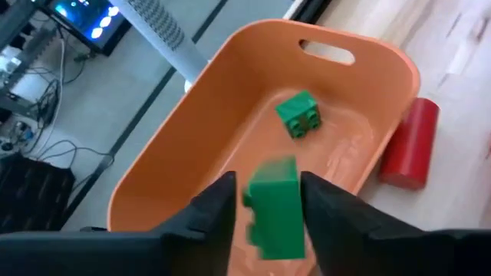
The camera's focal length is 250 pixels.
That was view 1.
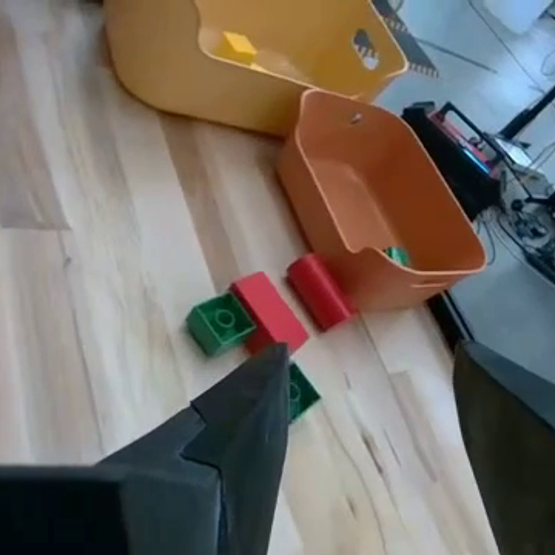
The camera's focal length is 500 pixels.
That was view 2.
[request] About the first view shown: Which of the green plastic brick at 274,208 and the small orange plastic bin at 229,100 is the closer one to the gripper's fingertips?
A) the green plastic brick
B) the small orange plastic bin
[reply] A
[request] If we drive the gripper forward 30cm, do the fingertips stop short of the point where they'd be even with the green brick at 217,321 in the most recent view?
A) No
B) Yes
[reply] A
